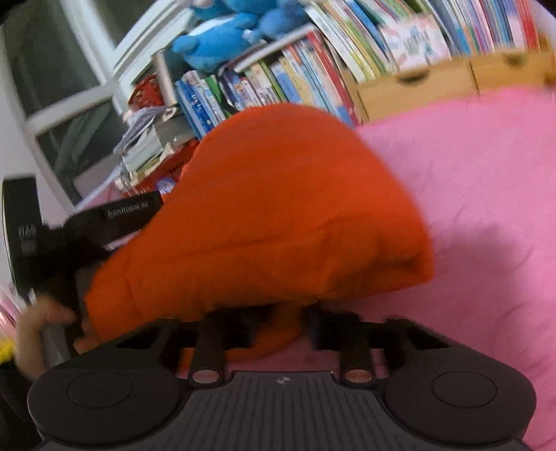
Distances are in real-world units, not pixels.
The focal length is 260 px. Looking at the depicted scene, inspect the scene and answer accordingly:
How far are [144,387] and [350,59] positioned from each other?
588 millimetres

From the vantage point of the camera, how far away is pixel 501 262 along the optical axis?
0.400ft

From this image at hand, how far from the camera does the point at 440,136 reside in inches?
11.37

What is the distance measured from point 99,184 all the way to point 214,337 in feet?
2.782

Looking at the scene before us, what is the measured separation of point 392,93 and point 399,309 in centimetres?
42.3

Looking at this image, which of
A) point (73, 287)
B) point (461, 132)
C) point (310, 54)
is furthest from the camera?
point (310, 54)

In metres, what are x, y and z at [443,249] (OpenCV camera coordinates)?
(0.111, 0.007, 0.158)

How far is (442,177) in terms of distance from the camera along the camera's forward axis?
221mm

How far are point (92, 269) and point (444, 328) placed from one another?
24.1 cm

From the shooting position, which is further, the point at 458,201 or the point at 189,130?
the point at 189,130

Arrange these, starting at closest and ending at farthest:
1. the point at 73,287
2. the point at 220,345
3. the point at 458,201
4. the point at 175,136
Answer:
the point at 220,345
the point at 73,287
the point at 458,201
the point at 175,136

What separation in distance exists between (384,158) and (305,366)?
27.3 centimetres

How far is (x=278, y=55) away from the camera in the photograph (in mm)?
453

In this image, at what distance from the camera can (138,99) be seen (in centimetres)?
54.1

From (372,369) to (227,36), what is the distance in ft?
1.995

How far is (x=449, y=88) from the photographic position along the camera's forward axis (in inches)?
13.74

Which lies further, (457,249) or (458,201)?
(458,201)

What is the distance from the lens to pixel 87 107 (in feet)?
2.049

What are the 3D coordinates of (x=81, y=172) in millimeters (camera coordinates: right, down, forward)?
(-635, -210, 625)

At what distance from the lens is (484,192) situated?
0.174 metres

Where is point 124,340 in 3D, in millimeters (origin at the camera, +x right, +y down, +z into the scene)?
(-52, 33, 69)

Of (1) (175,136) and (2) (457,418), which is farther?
(1) (175,136)

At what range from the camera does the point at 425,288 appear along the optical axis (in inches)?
5.64
